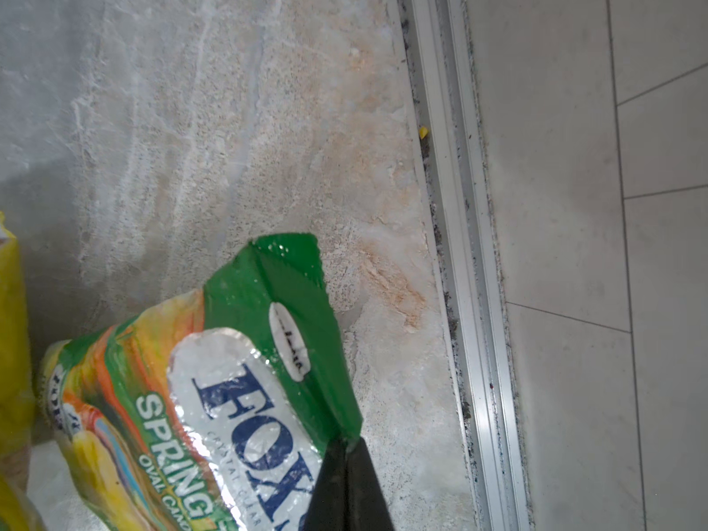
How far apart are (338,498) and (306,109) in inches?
6.37

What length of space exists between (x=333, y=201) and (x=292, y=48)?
0.08 metres

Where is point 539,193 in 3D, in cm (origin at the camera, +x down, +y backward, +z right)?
(-3.7, -17.2, 10.4)

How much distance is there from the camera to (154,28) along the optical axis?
148 millimetres

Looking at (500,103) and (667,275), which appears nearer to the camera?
(667,275)

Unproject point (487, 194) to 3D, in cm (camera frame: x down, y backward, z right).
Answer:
(-4.5, -21.0, 9.2)

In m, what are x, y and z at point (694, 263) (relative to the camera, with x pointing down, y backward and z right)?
(0.000, -0.109, 0.121)

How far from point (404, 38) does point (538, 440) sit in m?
0.27

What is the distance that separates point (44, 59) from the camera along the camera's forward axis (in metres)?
0.14

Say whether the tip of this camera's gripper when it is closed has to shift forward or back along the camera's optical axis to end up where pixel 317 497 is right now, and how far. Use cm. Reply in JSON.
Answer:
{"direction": "back", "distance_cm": 2.6}

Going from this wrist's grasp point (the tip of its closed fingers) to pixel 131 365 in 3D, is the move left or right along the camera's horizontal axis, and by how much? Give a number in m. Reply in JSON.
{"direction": "left", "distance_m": 0.079}

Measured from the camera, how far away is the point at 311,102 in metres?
0.16

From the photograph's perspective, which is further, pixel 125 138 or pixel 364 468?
pixel 125 138

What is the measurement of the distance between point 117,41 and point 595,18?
0.21 meters

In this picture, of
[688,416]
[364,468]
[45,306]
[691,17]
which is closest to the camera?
[364,468]

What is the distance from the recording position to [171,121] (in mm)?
151

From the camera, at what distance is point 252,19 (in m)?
0.16

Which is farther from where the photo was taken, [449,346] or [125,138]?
[449,346]

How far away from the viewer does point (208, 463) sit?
99mm

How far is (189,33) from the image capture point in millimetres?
151

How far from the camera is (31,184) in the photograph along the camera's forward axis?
0.465ft

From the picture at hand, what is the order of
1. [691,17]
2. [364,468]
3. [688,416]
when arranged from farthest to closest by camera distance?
[688,416] → [691,17] → [364,468]

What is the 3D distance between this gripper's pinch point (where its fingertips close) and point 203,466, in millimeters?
53

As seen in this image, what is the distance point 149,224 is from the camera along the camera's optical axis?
0.15m

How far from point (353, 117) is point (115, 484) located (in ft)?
0.63

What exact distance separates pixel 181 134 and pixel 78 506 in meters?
0.19

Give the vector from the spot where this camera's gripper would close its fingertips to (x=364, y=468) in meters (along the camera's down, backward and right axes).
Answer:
(-0.005, 0.016, 0.004)
